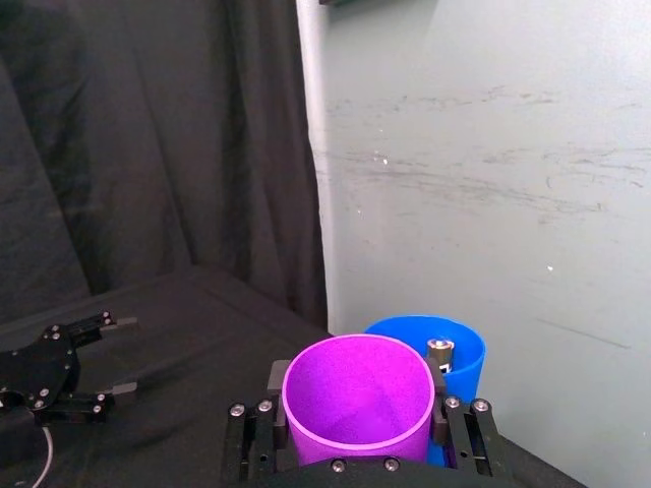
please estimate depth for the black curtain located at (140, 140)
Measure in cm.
roughly 73.7 cm

